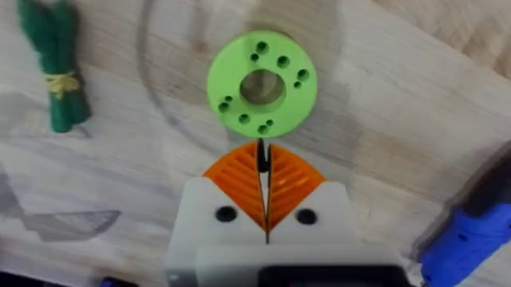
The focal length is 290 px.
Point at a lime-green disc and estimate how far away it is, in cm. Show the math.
Position in the image: (263, 50)
Edge pixels: (207, 83), (316, 83)
Span in pixels = 316 - 207 = 109 px
Real span ≈ 8.6 cm
Depth = focal length × real span / span in pixels = 290 × 8.6 / 109 = 22.9 cm
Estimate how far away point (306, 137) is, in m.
0.280
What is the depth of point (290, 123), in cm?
24.9
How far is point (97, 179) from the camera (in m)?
0.297
